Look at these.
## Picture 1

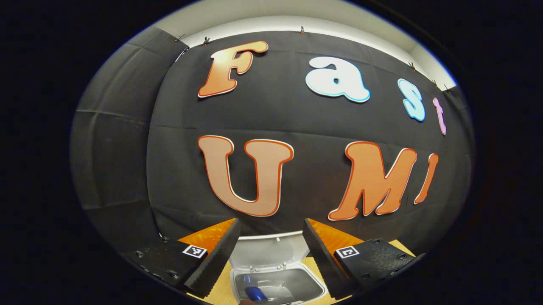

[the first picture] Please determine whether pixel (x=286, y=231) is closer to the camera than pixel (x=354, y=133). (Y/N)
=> N
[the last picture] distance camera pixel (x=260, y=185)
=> 402 mm
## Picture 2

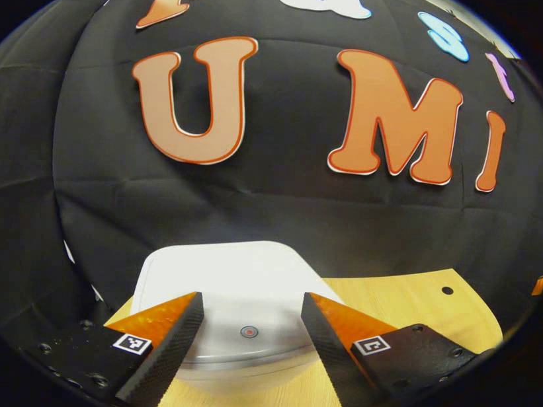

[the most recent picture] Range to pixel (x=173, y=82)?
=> 367 mm
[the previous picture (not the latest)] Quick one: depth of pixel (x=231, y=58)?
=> 408 mm
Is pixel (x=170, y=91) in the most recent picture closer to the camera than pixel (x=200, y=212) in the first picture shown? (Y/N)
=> Y
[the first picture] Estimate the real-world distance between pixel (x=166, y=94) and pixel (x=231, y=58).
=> 348 mm
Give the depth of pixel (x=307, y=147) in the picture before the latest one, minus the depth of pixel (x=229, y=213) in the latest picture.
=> -139 mm
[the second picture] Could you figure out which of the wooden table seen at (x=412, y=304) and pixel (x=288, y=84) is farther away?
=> The wooden table seen at (x=412, y=304)
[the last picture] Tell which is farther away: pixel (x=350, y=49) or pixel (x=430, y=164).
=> Pixel (x=430, y=164)
